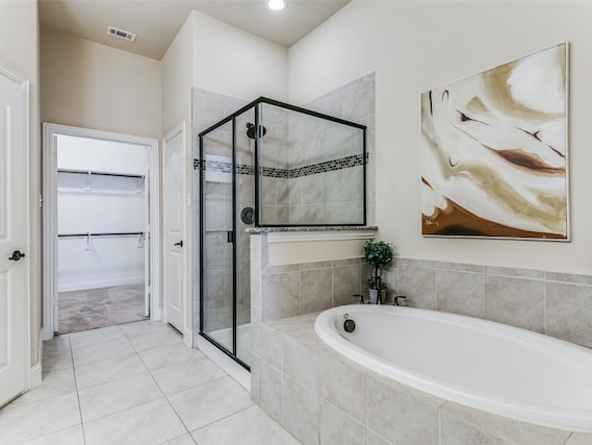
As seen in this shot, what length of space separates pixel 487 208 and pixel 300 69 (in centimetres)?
235

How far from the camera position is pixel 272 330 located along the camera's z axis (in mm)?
1835

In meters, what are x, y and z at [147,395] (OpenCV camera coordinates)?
(-0.95, 1.10, 2.08)

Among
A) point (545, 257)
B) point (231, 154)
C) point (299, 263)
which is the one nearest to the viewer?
point (545, 257)

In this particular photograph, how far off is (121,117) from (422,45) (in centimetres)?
298

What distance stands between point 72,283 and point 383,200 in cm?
485

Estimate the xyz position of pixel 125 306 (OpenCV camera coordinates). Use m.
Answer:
(-2.17, 1.07, 4.14)

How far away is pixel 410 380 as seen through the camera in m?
1.17

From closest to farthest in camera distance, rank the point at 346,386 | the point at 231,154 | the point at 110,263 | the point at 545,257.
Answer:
the point at 346,386
the point at 545,257
the point at 231,154
the point at 110,263

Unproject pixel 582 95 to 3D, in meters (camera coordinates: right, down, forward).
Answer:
(1.35, -0.60, 1.54)

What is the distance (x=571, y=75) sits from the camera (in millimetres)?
1572

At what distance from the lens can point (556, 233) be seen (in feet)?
5.33

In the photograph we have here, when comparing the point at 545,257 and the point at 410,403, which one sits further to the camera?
the point at 545,257

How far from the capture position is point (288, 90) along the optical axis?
3.50 m

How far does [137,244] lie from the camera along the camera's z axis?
218 inches

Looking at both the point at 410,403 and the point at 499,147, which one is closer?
the point at 410,403

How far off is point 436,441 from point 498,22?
208 centimetres

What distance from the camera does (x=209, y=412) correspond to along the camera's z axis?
1.90m

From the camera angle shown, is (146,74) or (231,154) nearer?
(231,154)

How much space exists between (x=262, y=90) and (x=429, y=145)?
1.88m

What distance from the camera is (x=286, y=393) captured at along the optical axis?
1700mm

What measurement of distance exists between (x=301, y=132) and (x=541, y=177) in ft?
5.15

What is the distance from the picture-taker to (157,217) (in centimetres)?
363
